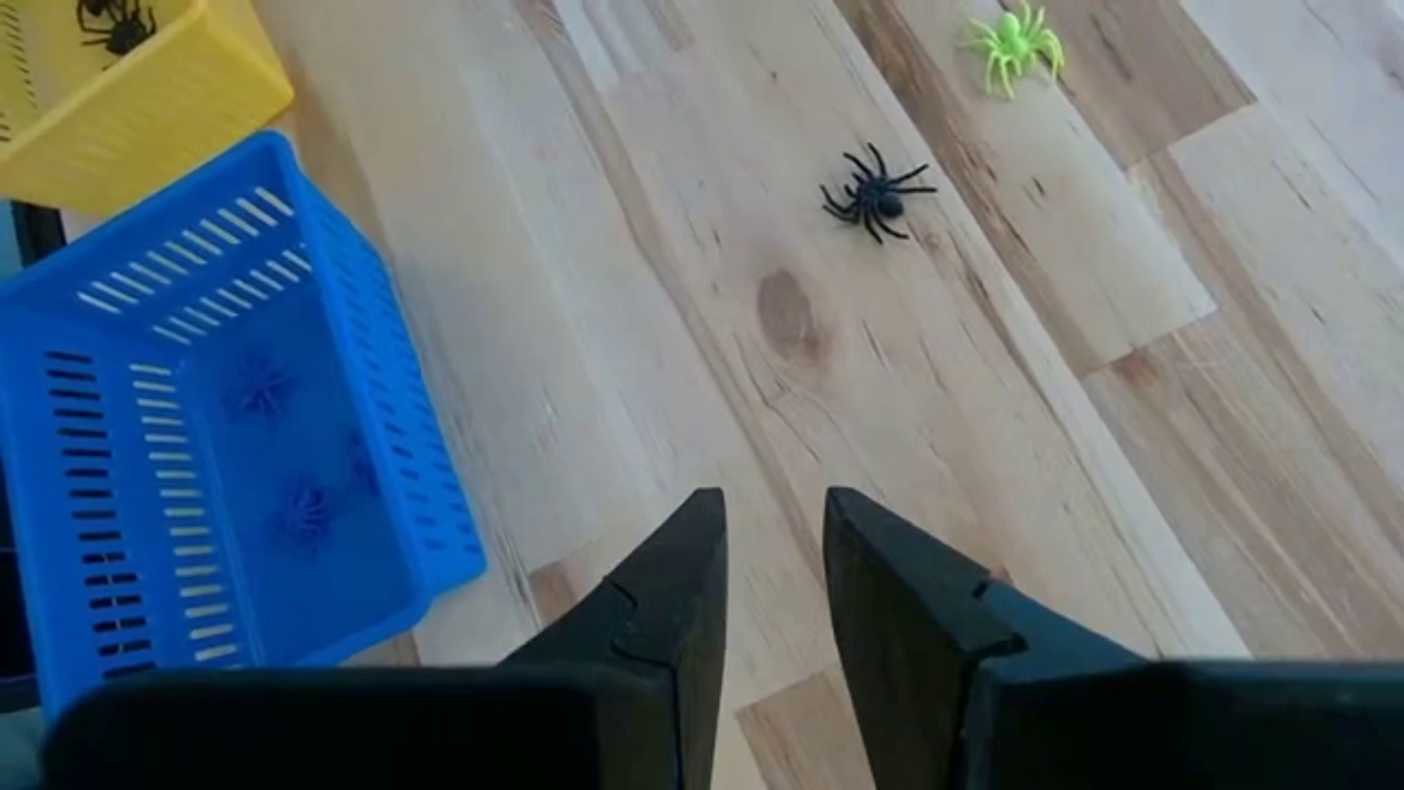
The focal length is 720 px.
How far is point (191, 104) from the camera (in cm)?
25.2
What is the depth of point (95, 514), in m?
0.215
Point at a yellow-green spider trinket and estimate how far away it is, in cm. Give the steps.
Position in the image: (1014, 44)
Edges: (983, 63), (1056, 33)
Size in pixels = √((1056 - 983)² + (63 - 33)²) = 79 px
Physical size ≈ 2.5 cm
Distance from the camera = focal length · physical size / size in pixels = 720 · 2.5 / 79 = 22.8 cm
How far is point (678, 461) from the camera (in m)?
0.225
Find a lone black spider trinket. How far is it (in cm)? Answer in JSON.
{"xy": [880, 196], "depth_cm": 22.7}
